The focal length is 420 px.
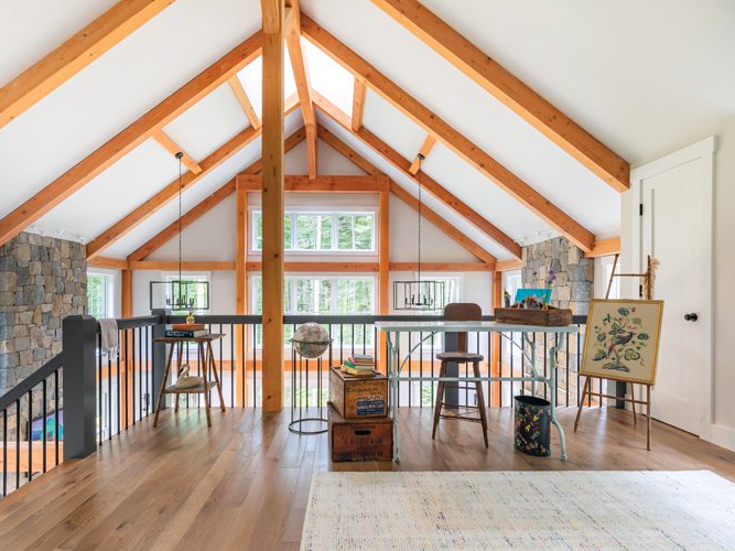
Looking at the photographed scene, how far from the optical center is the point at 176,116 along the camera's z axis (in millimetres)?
5168

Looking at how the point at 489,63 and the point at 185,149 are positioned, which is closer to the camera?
the point at 489,63

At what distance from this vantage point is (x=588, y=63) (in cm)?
331

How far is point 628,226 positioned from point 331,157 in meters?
5.91

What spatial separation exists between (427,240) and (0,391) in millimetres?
6964

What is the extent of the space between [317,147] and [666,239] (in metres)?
6.53

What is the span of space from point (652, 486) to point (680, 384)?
1398 millimetres

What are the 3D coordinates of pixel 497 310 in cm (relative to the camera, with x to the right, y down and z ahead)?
(93, 25, 302)

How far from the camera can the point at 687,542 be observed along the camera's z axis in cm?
181

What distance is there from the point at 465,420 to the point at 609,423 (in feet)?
4.05

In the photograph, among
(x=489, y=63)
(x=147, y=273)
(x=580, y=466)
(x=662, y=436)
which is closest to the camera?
(x=580, y=466)

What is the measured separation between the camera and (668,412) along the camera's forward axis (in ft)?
11.4

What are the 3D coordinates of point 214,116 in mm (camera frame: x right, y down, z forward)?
(-2242, -2332, 6222)

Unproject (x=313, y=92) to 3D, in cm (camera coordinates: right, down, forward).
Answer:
(-93, -317, 732)

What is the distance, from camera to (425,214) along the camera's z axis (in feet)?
28.3

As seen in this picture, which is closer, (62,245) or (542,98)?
(542,98)

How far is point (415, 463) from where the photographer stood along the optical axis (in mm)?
2643

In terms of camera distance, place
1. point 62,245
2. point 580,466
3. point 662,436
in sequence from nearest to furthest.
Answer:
point 580,466
point 662,436
point 62,245

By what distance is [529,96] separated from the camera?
394cm

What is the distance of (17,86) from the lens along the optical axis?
3.49 m

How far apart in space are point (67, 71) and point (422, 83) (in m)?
3.44

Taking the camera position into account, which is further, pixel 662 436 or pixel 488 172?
pixel 488 172

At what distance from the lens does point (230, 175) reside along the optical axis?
27.4ft
